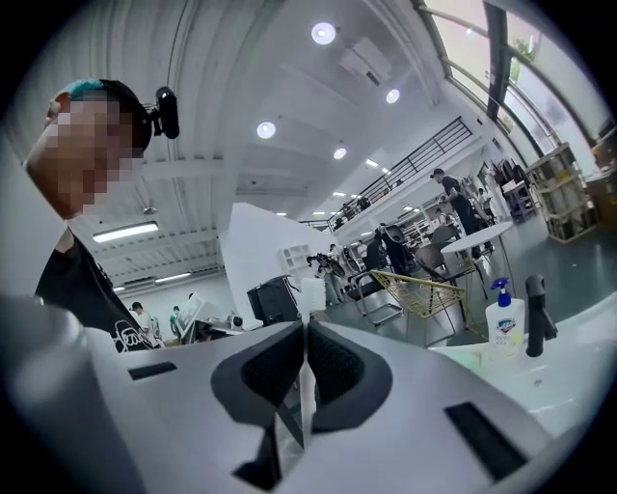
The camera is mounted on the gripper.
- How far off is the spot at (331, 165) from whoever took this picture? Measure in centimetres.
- 618.6 cm
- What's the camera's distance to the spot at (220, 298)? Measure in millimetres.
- 4572 mm
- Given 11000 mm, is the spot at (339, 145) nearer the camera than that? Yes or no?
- yes
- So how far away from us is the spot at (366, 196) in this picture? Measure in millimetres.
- 6323 mm
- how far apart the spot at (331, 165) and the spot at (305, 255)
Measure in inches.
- 181.1 in
